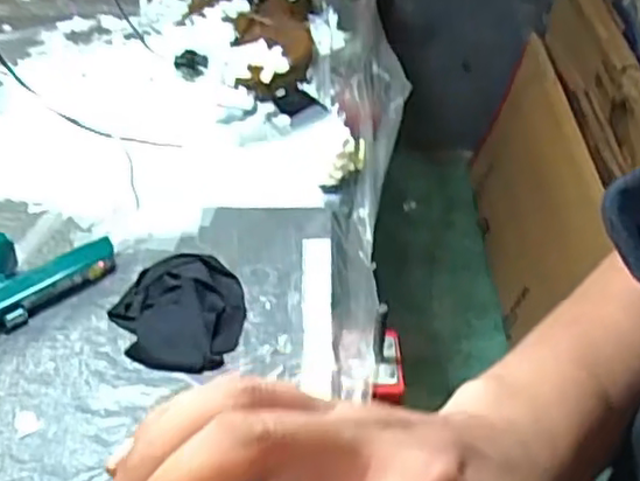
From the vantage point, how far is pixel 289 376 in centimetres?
69.9

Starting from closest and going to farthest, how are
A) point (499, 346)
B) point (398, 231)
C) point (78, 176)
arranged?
1. point (78, 176)
2. point (499, 346)
3. point (398, 231)

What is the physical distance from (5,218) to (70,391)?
28.6 cm

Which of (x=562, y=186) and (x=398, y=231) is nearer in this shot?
(x=562, y=186)

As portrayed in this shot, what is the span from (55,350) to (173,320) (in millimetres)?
127

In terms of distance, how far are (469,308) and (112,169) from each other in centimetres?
125.6

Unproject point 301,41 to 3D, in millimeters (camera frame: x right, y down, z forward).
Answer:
(-29, -311, 1126)

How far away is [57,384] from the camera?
0.703m

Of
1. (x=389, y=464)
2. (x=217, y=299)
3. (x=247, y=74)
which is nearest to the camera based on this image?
(x=389, y=464)

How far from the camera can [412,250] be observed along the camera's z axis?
6.755 ft

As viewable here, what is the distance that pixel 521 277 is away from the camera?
5.717ft

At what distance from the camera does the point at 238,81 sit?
3.314 feet

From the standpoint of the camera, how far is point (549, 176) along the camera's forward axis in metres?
1.775

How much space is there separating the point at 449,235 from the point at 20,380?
1.576 metres

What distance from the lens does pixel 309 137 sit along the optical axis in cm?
99.6

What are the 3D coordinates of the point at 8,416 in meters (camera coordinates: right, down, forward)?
(-0.295, 0.166, 0.676)

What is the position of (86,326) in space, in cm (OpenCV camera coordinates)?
(-24.6, 9.0, 75.4)

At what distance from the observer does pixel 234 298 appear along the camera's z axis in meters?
0.775

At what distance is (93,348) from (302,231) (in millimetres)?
271

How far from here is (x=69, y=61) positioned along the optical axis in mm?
1125

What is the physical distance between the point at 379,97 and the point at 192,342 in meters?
0.478

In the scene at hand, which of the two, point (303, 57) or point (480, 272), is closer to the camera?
point (303, 57)
